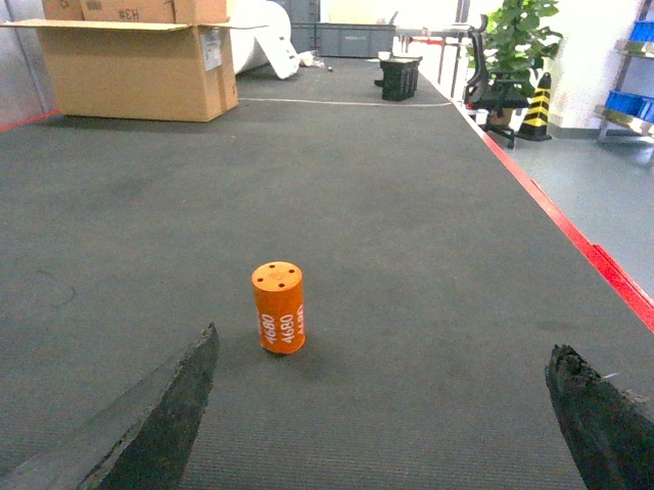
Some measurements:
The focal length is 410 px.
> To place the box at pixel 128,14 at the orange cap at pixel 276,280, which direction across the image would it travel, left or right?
Right
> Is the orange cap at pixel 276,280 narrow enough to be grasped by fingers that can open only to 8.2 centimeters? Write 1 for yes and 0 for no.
1
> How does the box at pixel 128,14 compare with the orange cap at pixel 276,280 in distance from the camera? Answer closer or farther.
Farther
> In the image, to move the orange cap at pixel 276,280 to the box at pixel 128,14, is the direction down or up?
Up
